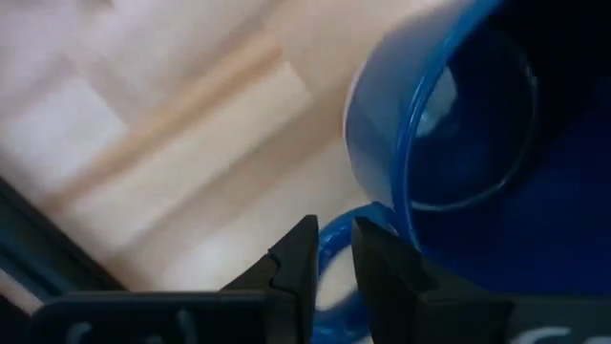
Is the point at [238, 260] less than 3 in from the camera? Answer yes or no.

no

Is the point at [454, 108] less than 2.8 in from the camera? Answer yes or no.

no

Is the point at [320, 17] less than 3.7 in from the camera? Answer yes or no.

no

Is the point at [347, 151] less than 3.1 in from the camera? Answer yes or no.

no

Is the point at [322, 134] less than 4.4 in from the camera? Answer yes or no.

no

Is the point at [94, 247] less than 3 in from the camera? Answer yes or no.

no

